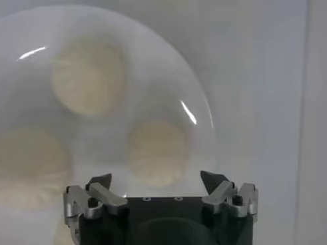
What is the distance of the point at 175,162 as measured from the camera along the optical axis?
291 millimetres

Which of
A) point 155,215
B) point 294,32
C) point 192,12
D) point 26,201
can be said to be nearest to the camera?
point 155,215

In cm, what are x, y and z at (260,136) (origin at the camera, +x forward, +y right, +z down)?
(36.7, 15.7, 2.3)

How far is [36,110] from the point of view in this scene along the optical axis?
225 millimetres

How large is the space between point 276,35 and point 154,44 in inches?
9.28

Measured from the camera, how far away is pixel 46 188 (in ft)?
0.75

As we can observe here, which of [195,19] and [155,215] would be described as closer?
[155,215]

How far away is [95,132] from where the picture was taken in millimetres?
252

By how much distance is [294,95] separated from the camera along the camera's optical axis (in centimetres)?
39.8

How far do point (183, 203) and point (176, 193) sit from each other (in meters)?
0.14

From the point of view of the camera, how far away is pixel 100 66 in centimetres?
24.9

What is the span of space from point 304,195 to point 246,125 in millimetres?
168

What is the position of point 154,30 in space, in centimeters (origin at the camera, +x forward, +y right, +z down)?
(28.7, -1.2, -11.9)

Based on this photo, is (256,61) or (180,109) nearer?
(180,109)

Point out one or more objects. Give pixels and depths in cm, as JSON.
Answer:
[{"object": "baozi", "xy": [158, 152], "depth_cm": 28.4}]

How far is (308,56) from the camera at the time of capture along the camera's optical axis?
40.0 cm

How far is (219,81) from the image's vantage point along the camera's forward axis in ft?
1.08
